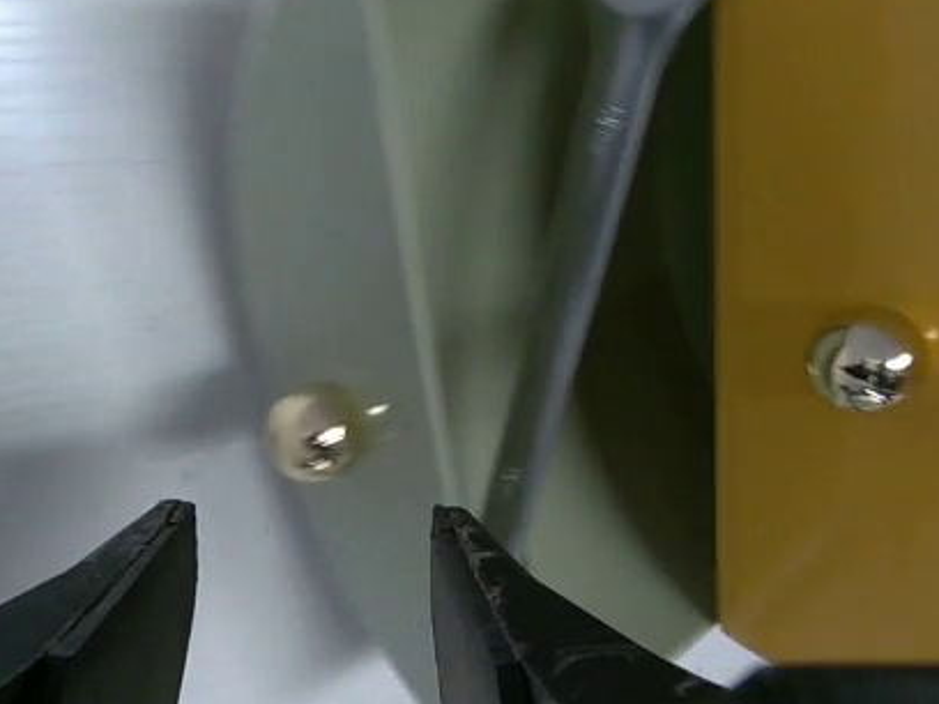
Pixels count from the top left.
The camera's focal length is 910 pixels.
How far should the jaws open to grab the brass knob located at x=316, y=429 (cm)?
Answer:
2.3 cm.
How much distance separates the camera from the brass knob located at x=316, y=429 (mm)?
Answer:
201 mm.
